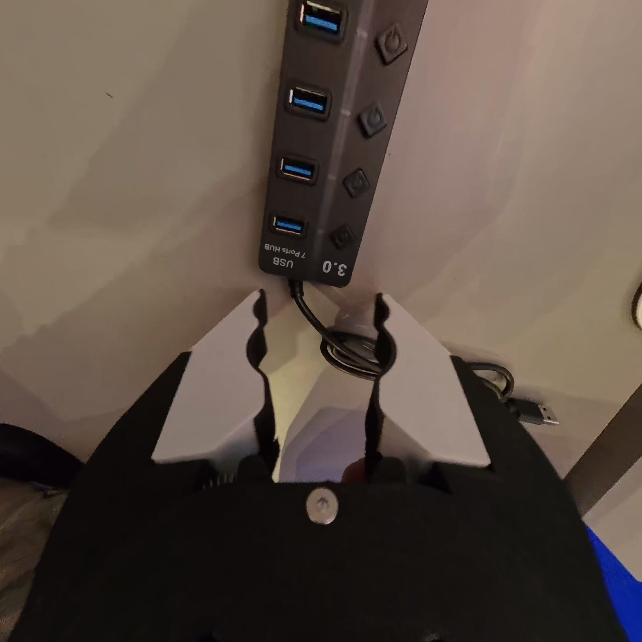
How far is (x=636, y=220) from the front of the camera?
137mm

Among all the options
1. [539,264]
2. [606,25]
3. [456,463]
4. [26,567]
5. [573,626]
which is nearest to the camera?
[573,626]

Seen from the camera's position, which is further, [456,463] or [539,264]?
[539,264]

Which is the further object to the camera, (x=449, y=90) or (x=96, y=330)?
(x=96, y=330)

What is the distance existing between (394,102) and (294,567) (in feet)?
0.46

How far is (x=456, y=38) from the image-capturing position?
10.7 centimetres

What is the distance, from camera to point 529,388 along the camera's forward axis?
186mm

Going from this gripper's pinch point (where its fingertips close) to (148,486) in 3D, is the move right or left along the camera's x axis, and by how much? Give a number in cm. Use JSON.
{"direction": "left", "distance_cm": 3.6}

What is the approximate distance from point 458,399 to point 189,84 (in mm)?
159

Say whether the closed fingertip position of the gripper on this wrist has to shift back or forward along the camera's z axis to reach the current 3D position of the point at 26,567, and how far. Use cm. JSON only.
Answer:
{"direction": "forward", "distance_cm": 3.6}

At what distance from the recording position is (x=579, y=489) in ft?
0.78

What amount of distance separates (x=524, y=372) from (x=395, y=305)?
0.417 ft

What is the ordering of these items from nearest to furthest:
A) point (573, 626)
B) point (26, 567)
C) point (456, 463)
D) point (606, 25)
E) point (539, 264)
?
1. point (573, 626)
2. point (456, 463)
3. point (606, 25)
4. point (539, 264)
5. point (26, 567)

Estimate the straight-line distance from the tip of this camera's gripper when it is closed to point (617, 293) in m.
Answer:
0.17

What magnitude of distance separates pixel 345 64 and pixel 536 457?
0.440ft

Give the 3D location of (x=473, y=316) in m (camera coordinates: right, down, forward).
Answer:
(0.092, -0.003, 0.162)

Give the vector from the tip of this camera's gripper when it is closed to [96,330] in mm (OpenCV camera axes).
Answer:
(-140, 21, 14)

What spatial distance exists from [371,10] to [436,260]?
10.2 cm

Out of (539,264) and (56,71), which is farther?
(539,264)

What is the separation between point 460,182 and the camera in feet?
0.43

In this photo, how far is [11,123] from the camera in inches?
4.72

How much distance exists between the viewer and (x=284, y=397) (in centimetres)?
19.1

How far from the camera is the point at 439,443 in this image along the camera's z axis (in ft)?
0.21

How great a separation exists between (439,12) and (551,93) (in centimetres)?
5.8

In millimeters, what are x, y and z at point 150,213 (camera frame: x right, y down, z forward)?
(-86, -55, 137)

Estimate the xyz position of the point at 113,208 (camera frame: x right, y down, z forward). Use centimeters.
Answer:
(-10.5, -5.7, 13.6)

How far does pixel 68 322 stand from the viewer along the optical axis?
164mm
